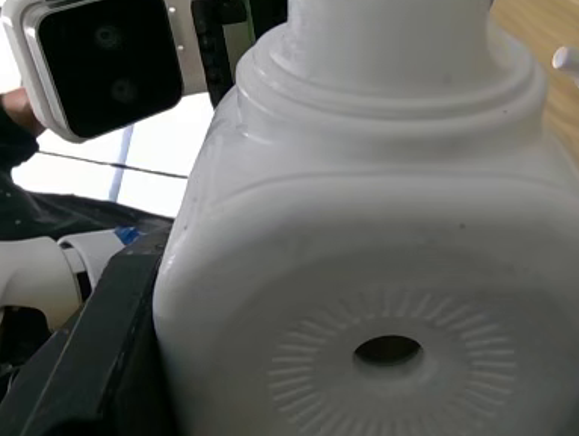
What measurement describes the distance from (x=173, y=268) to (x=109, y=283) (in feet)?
0.056

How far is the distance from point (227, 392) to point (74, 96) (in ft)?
0.437

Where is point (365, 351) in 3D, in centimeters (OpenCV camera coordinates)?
(1.0, 1.7, 7.6)

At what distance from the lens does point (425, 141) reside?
0.202ft

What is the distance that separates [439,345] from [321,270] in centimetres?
1.9

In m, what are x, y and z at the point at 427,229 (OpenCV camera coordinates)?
(0.014, 0.001, 0.061)

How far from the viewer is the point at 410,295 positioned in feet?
0.218

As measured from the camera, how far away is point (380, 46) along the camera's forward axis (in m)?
0.061

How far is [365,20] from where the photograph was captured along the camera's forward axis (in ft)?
0.196

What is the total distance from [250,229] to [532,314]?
0.033 m

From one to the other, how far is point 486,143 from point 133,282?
0.155 feet

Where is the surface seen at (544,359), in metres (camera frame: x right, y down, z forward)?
(0.030, 0.017, 0.070)

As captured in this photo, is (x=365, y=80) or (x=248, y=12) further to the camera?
(x=248, y=12)

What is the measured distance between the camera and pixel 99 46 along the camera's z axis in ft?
0.584

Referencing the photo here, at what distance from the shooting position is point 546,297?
0.064 m

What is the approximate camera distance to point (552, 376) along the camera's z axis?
0.071m

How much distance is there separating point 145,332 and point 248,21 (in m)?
0.133

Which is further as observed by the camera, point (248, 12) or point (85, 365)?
point (248, 12)

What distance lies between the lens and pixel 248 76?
0.071m

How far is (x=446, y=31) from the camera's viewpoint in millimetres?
60
